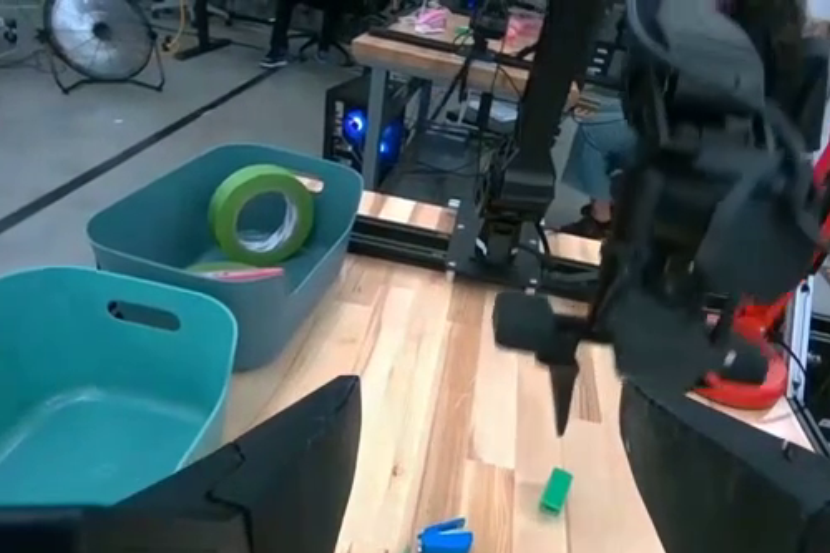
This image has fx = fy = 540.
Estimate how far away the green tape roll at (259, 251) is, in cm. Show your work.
True size ≈ 12.0 cm
Edge pixels: (209, 215), (312, 215)
Size in pixels = 312 - 209 = 103 px
Distance = focal length × true size / size in pixels = 540 × 12.0 / 103 = 62.9 cm
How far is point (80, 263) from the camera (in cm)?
189.2
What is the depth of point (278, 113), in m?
3.275
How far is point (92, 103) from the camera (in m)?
3.006
